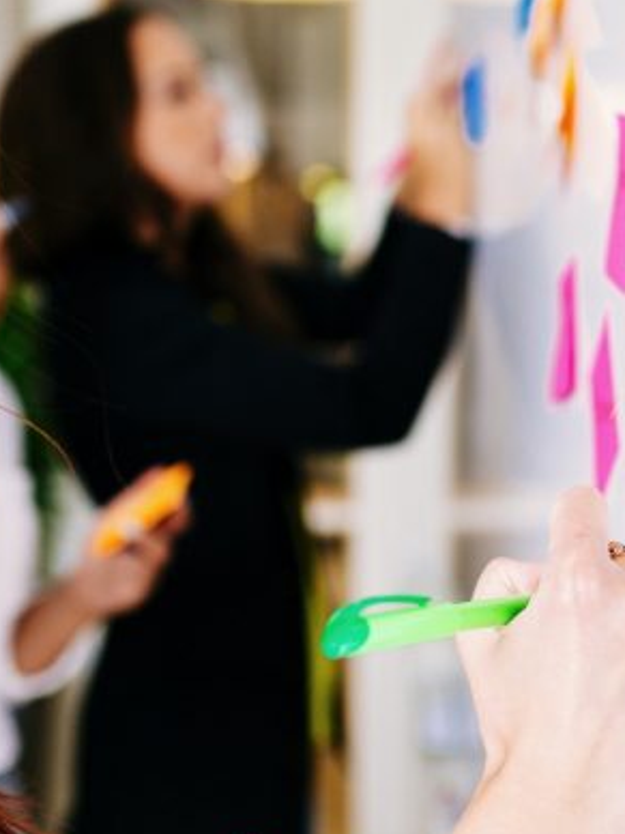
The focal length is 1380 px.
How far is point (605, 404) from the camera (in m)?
0.75
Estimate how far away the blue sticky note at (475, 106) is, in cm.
145.6
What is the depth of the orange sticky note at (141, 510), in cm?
147.9
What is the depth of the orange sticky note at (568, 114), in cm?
89.0
